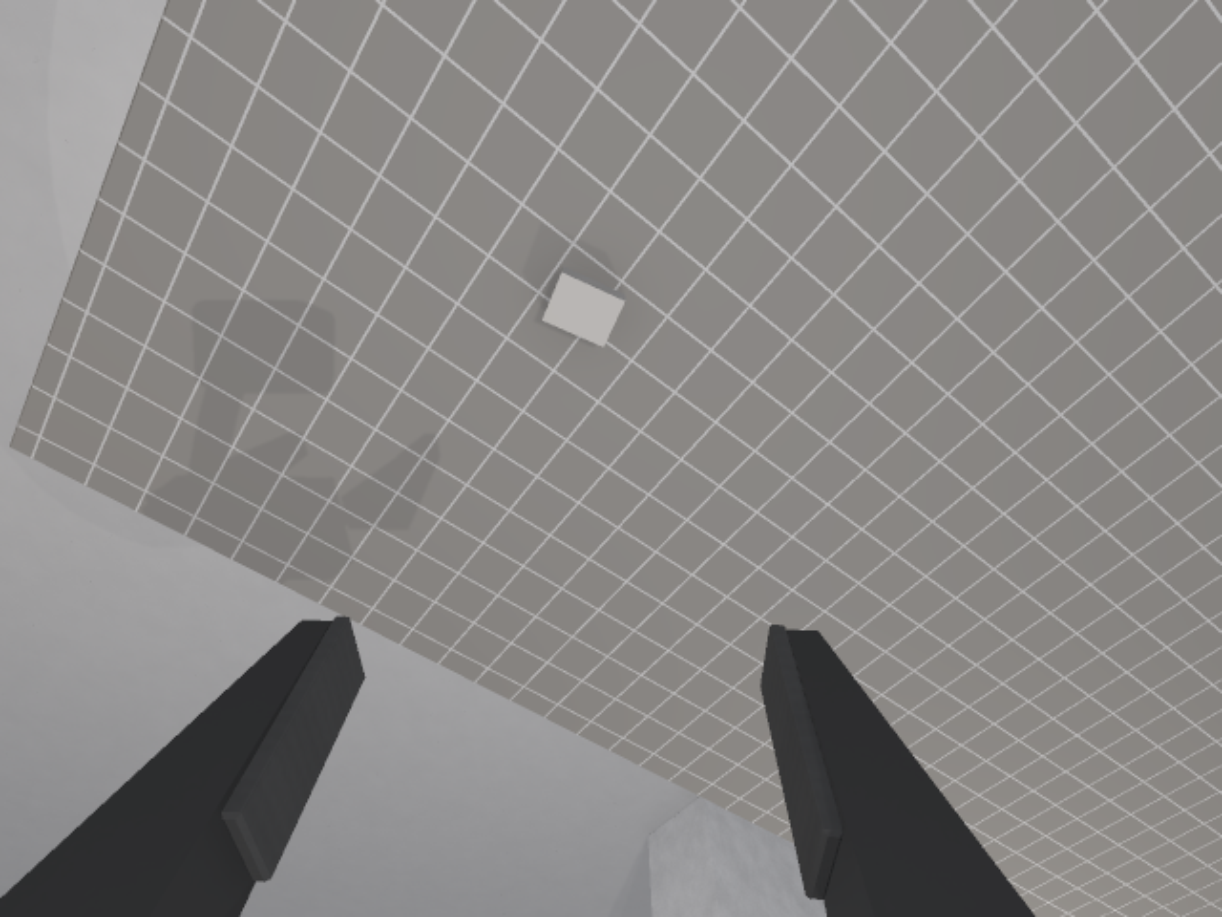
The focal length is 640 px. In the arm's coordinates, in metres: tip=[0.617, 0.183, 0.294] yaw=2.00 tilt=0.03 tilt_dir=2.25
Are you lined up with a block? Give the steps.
Block: at (583, 306)
Where the gripper would land: (597, 255)
Error right in the image ≈ -0.008 m
Error up in the image ≈ -0.024 m
Image right, in the arm's axes = (cos(yaw), sin(yaw)) = (cos(2.00), sin(2.00)) = (-0.416, 0.909)
Image up, in the arm's axes = (-sin(yaw), cos(yaw)) = (-0.909, -0.416)
Move = error right × image right + error up × image up = -0.008 × (-0.416, 0.909) + (-0.024) × (-0.909, -0.416) = (0.025, 0.003) m
Goal = tip + move = (0.617, 0.183) + (0.025, 0.003) = (0.642, 0.186) m
Distance to move = √(0.025² + 0.003²) = 0.025 m
Lined up (within 0.02 m)? 0.025 ≥ 0.02, so no
